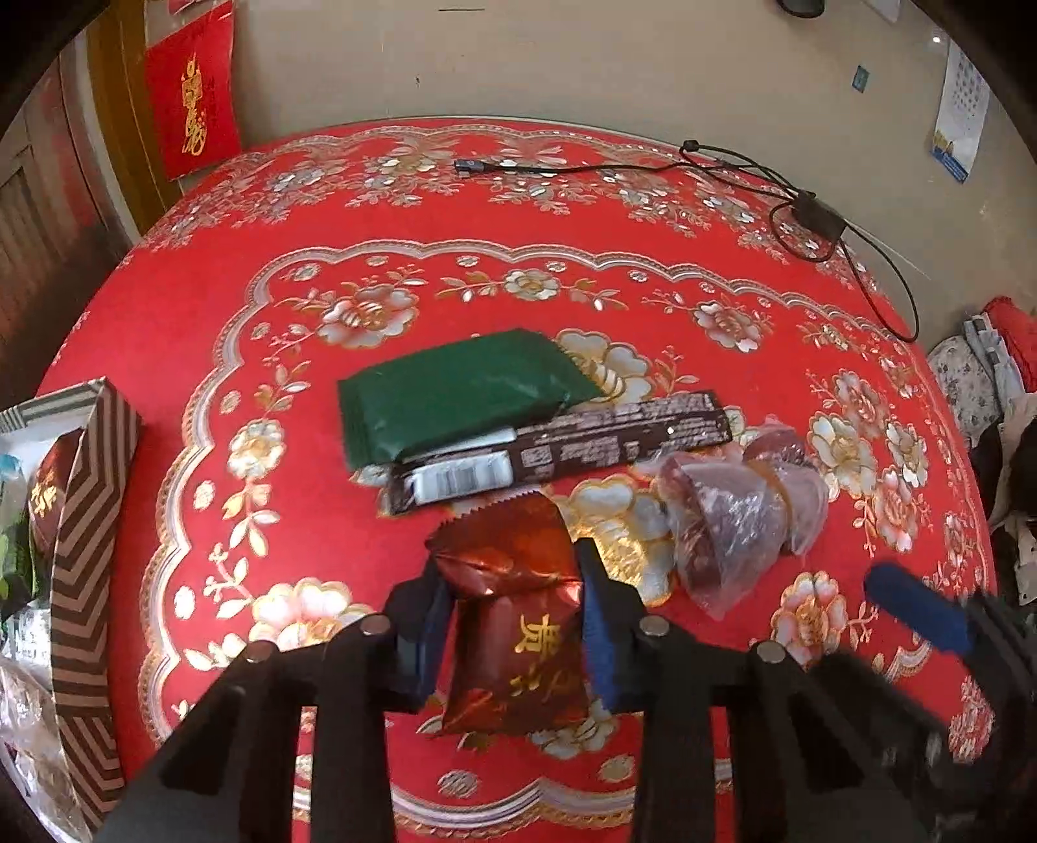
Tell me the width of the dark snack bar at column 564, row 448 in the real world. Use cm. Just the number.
2.0
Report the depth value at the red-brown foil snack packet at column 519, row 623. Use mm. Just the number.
93
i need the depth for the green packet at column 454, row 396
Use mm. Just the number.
141
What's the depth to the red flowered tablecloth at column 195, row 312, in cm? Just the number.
17.3
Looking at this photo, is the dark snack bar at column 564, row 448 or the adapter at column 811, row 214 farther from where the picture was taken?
adapter
